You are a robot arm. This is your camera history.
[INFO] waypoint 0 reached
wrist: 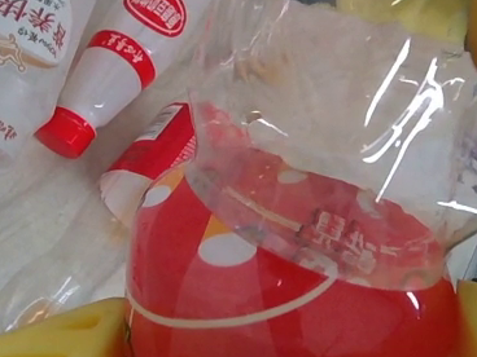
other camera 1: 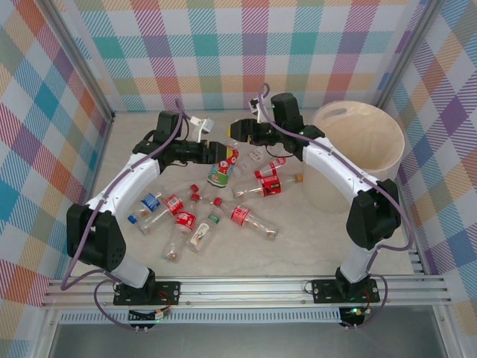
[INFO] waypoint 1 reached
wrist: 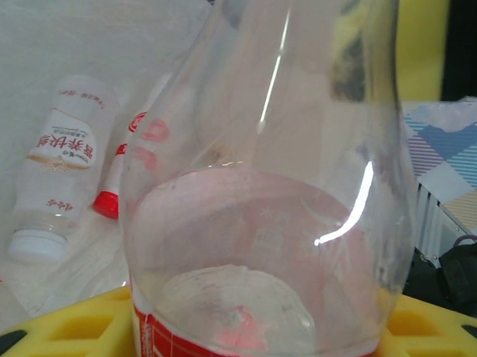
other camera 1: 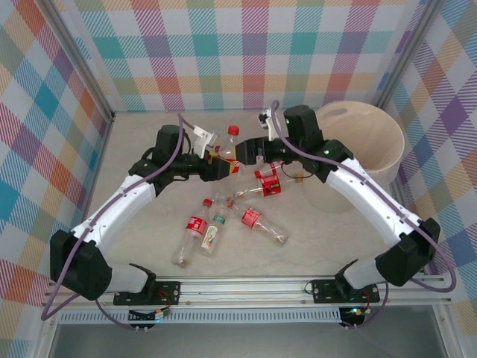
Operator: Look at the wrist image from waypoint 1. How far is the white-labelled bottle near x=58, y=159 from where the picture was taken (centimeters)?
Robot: 27.1
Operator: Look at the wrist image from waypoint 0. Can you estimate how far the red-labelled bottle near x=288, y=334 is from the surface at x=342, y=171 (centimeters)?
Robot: 2.4
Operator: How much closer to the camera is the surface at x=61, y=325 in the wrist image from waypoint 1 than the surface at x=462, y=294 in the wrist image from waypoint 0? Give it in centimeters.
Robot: 2.1
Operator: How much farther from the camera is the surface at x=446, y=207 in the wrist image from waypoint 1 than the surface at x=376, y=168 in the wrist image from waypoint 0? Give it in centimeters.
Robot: 64.2
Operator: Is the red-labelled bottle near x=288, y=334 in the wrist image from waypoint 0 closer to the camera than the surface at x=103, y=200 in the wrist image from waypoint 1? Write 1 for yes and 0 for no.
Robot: 1
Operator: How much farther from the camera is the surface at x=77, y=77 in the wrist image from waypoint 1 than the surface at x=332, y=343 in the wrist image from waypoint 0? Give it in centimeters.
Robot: 26.2
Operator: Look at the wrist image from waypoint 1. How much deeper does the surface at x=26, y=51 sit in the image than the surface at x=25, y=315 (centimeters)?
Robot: 13.3
